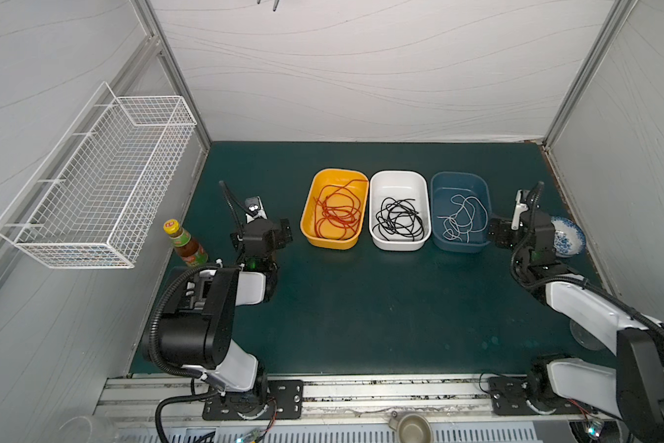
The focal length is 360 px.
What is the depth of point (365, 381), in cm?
78.3
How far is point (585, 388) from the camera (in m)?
0.562
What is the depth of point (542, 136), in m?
1.265
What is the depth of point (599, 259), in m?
1.016
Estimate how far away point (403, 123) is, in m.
1.200
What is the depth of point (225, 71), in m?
1.055
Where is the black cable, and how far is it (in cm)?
(396, 217), 102.4 cm
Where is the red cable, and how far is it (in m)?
(339, 211), 1.056 m
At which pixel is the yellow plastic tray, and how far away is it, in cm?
(333, 208), 105.7 cm
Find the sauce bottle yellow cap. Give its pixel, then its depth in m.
(188, 249), 0.856 m
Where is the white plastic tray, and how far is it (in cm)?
(400, 200), 106.7 cm
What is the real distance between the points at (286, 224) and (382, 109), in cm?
50.2
